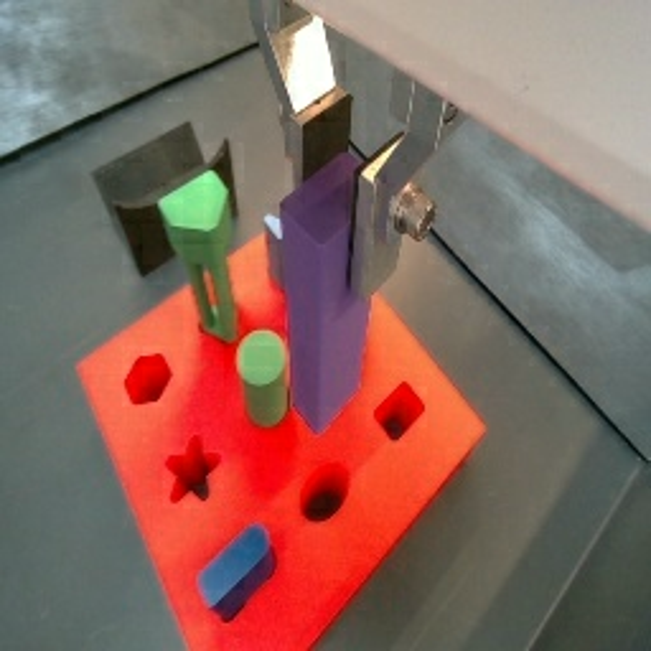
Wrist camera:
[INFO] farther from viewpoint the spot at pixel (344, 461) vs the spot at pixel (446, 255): the spot at pixel (446, 255)
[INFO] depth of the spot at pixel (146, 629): 28.1 centimeters
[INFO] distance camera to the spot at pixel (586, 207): 37.2 centimeters
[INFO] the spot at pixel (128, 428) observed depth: 29.2 centimeters
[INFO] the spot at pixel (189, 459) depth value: 29.2 centimeters
